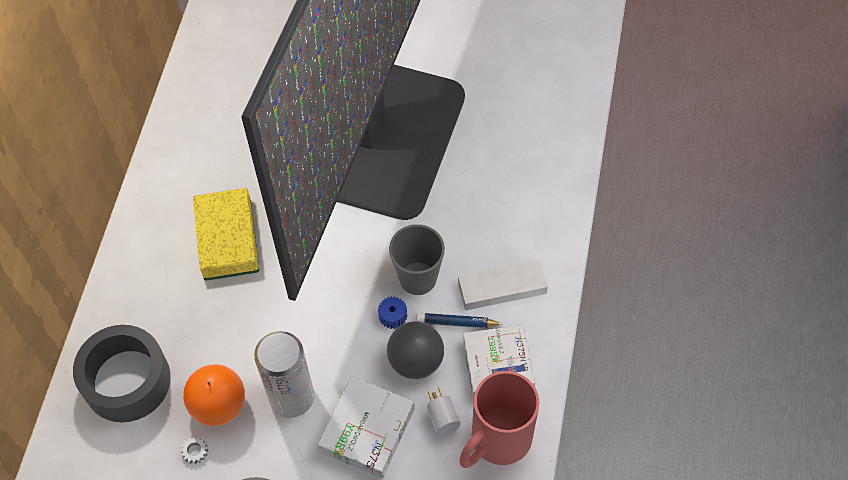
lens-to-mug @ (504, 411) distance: 4.6 ft
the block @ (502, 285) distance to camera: 4.8 ft
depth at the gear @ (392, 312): 4.8 ft
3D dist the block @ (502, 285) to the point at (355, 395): 0.7 ft
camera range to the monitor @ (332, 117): 4.3 ft
